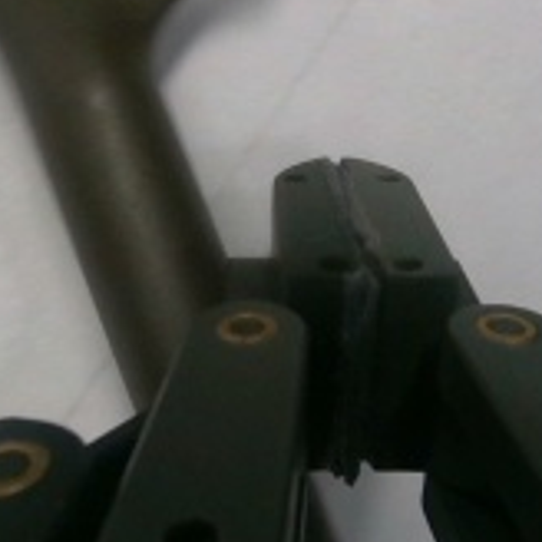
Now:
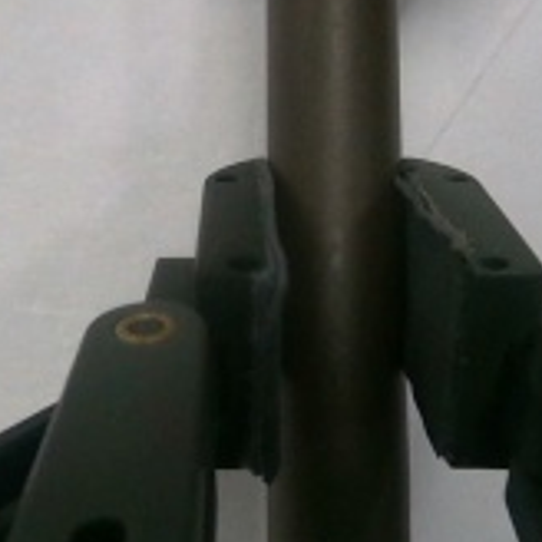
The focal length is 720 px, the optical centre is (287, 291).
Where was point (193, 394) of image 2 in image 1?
on the gripper
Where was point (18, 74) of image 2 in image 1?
out of view
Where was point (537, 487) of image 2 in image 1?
on the gripper
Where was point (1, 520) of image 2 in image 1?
on the gripper
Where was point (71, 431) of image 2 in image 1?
on the gripper
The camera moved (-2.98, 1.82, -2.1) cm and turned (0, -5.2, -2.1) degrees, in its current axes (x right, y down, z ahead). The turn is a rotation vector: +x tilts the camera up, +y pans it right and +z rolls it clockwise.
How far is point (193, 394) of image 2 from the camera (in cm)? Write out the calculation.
In image 1: it moves with the camera, so can't triangulate
Estimated depth ≈ 6.9 cm
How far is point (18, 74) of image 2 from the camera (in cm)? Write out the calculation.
In image 1: out of view, so can't triangulate
Estimated depth ≈ 12.3 cm
